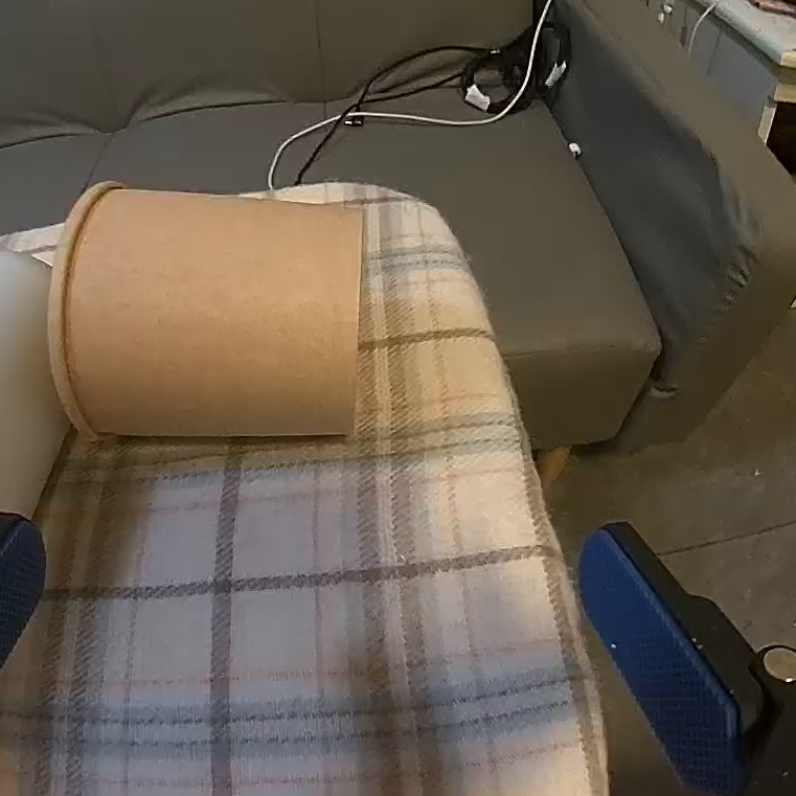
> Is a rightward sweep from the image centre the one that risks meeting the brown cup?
No.
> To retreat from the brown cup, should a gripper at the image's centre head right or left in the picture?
Right.
